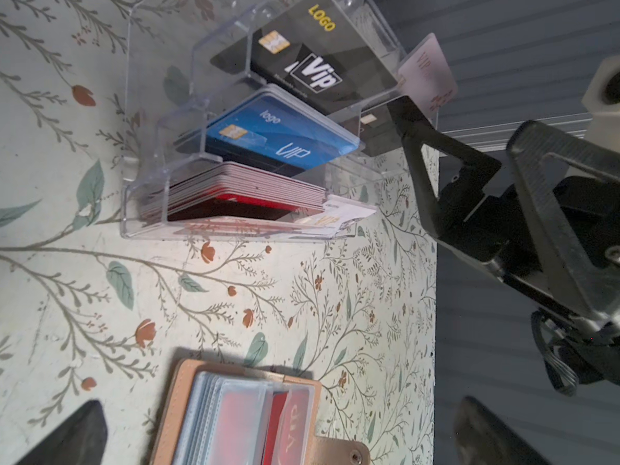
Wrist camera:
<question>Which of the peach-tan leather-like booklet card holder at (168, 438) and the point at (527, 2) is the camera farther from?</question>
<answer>The point at (527, 2)</answer>
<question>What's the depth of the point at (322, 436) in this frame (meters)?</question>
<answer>Around 0.328 m</answer>
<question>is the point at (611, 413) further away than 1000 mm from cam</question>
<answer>No</answer>
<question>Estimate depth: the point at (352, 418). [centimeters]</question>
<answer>Around 38.3 cm</answer>
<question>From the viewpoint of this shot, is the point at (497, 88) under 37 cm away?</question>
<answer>No</answer>
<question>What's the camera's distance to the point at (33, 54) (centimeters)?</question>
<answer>Around 12.3 cm</answer>
